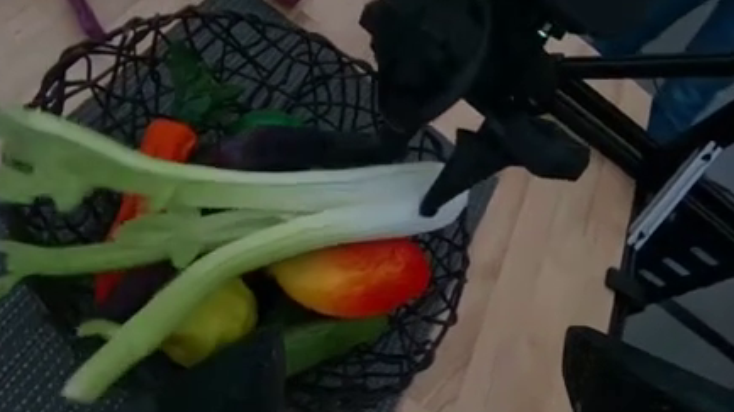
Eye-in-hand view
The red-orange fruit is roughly 5.1cm across.
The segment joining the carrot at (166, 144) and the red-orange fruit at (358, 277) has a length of 17.0cm.
